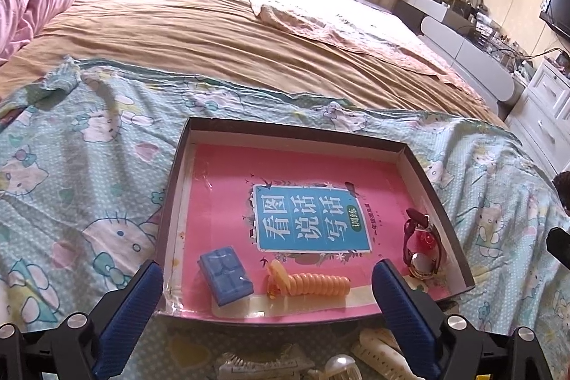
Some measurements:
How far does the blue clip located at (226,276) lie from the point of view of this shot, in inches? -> Its depth is about 8.2 in.
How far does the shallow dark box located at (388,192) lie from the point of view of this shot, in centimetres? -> Estimated at 34.5 cm.
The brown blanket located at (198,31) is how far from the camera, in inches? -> Somewhere near 23.6 in.
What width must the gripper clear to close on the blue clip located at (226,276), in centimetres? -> Close to 3.0 cm.
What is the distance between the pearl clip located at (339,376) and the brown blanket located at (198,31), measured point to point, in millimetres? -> I'd say 713 mm.
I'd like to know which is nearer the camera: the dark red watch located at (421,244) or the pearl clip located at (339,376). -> The nearer one is the pearl clip.
